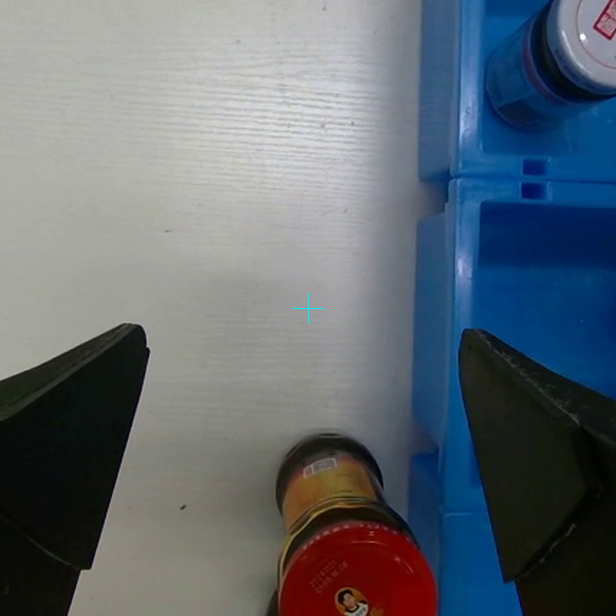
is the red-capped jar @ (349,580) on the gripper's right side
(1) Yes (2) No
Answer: 1
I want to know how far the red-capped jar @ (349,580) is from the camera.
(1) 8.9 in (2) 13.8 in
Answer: 1
